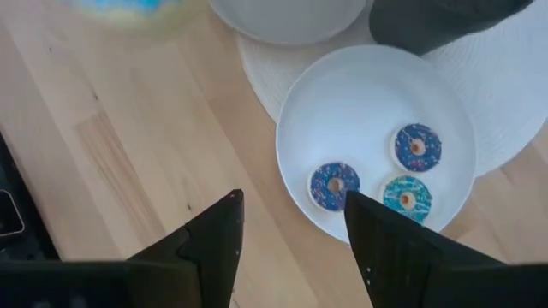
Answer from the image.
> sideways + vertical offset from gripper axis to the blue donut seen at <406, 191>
0.113 m right, then 0.068 m down
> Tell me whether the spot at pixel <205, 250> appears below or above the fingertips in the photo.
below
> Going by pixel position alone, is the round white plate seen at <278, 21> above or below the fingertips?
above
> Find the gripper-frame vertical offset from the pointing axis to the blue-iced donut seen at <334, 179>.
0.058 m down
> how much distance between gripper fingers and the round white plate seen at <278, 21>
0.244 m
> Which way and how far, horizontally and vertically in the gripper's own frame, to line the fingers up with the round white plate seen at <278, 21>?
0.006 m left, then 0.084 m up
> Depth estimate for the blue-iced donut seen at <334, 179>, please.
0.258 m
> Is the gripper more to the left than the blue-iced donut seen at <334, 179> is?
yep
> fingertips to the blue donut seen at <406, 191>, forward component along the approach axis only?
0.133 m
